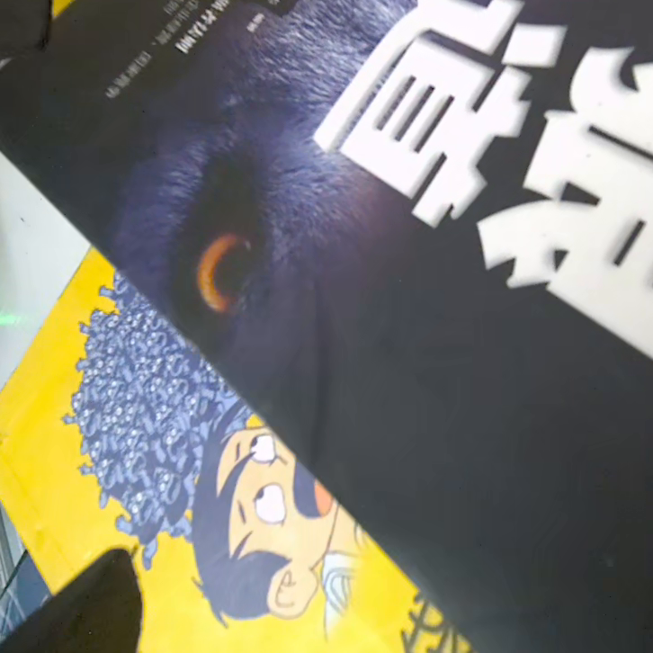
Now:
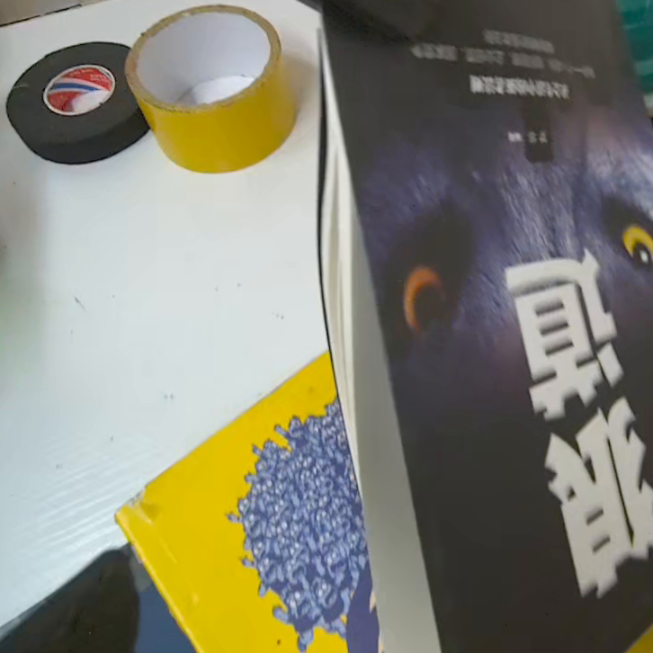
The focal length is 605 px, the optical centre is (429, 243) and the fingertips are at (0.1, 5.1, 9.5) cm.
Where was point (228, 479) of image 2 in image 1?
[60, 374]
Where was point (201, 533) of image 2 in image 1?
[42, 451]
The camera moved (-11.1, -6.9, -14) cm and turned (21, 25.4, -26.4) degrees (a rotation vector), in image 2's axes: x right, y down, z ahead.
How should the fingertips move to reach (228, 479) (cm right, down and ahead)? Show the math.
Same point in image 1: (60, 374)
Lens distortion: small
Corrected for the turn = (60, 374) rotated by (-21, -25.4, 26.4) degrees = (-724, 368)
Shift in x = -724 - 228 = -952 px
Pixels from centre = -724 - 429 = -1153 px
Depth = (focal length * move right - pixels from centre * move ahead) / shift = (605 * (-11.1) - (-1153) * (-14)) / (-952) = (-6715.5 - 16142) / (-952) = -22857.5 / (-952) = 24.0 cm
Right of the camera: about -8.0 cm
Down from the camera: about 8.8 cm
Offset = (right, down, depth) - fingertips = (-8.0, 8.8, 24.0) - (0.1, 5.1, 9.5) = (-8.1, 3.7, 14.5) cm
Would closing now pinch that exact spot? no
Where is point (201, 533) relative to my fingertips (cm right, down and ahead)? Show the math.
Same point in image 1: (42, 451)
Lens distortion: small
Corrected for the turn = (42, 451) rotated by (-21, -25.4, 26.4) degrees = (-961, 498)
Shift in x = -961 - 201 = -1162 px
Pixels from centre = -961 - 429 = -1390 px
Depth = (focal length * move right - pixels from centre * move ahead) / shift = (605 * (-11.1) - (-1390) * (-14)) / (-1162) = (-6715.5 - 19460) / (-1162) = -26175.5 / (-1162) = 22.5 cm
Right of the camera: about -8.5 cm
Down from the camera: about 10.1 cm
Offset = (right, down, depth) - fingertips = (-8.5, 10.1, 22.5) - (0.1, 5.1, 9.5) = (-8.6, 5.0, 13.0) cm
Would closing now pinch that exact spot? no
